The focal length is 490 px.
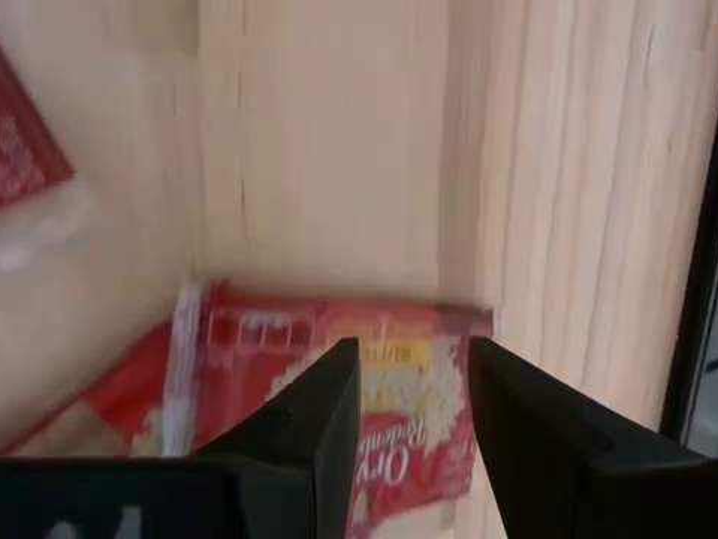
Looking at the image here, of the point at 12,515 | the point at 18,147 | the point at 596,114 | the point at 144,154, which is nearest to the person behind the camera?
the point at 12,515

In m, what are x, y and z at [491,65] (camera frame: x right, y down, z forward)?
(0.066, -0.101, 0.236)

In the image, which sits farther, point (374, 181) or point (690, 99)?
point (690, 99)

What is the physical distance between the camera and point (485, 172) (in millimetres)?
249

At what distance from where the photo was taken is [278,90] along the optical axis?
0.18m

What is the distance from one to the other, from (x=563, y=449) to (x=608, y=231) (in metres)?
0.30

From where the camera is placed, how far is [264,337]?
183 mm

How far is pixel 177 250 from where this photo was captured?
17.5 centimetres

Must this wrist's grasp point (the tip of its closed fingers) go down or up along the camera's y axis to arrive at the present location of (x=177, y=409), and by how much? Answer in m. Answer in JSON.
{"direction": "down", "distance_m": 0.032}

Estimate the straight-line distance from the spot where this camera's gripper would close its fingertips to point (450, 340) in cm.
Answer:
13.6

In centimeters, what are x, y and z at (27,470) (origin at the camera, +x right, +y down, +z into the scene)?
(-2.4, 1.4, 3.5)

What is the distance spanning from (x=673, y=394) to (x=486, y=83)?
0.34 meters

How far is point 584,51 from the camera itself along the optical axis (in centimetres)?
27.1

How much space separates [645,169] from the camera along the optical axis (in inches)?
12.90

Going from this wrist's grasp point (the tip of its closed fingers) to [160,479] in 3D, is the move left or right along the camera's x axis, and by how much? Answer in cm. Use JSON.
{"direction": "left", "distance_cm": 2.8}

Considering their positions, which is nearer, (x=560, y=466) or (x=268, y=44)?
(x=560, y=466)

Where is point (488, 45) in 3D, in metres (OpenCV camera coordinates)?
(0.063, -0.109, 0.233)

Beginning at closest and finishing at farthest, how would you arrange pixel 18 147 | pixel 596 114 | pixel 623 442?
1. pixel 623 442
2. pixel 18 147
3. pixel 596 114

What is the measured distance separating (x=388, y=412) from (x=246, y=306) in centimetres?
8.4

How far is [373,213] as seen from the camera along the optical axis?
217mm

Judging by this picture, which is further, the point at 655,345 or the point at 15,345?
the point at 655,345

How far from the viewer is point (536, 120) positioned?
26.1 centimetres

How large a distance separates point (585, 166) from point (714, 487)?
28.8 centimetres

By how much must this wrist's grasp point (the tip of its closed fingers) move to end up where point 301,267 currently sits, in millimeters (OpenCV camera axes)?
(-38, -20, 95)

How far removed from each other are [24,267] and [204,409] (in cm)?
7.6

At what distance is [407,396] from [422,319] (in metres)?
0.04

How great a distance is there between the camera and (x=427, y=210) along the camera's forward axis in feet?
0.77
